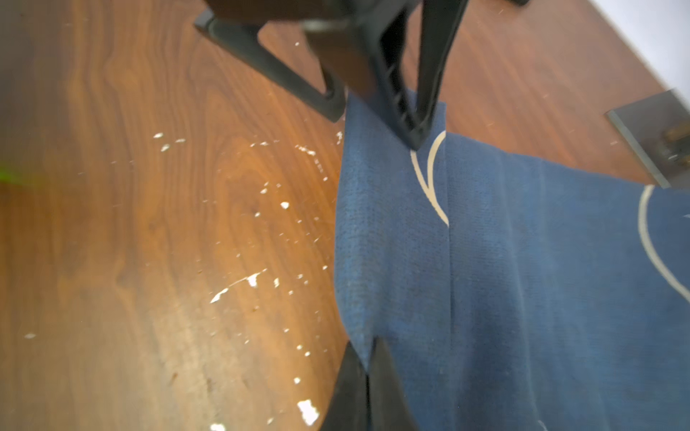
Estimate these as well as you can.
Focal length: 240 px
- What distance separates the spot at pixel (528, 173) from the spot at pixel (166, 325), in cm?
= 31.3
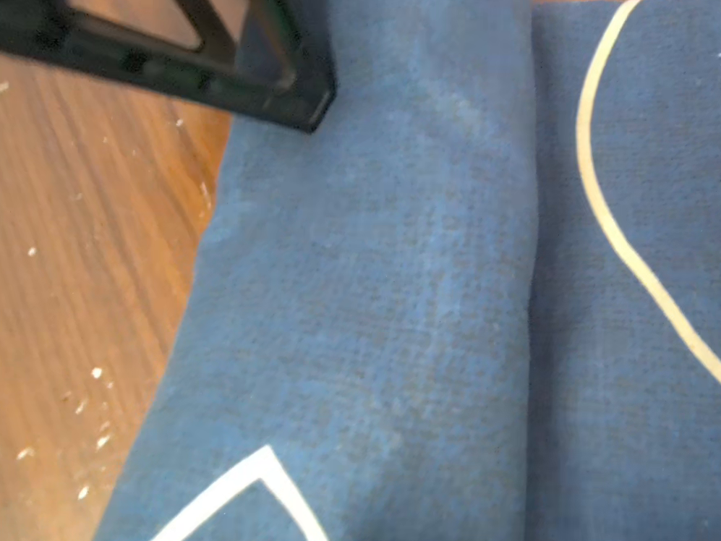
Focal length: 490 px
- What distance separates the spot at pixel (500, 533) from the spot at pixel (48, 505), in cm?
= 13.6
